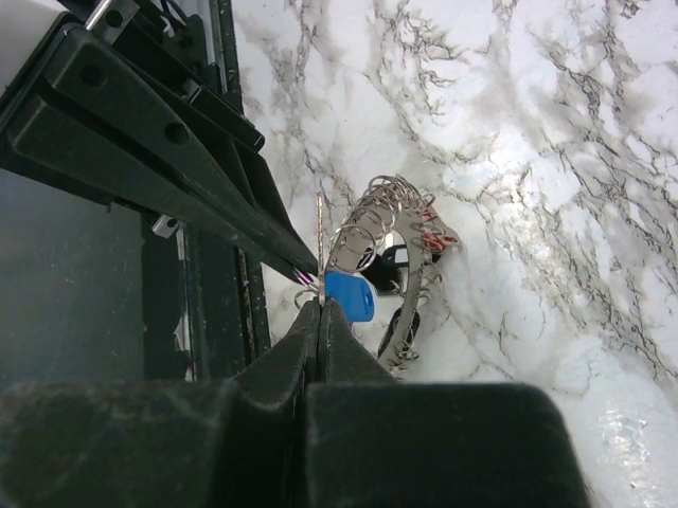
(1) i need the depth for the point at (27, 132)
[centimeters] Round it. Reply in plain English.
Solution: I'd say 14cm.
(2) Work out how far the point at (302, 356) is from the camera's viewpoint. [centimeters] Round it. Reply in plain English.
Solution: That's 9cm.
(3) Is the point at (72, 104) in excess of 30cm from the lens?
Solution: No
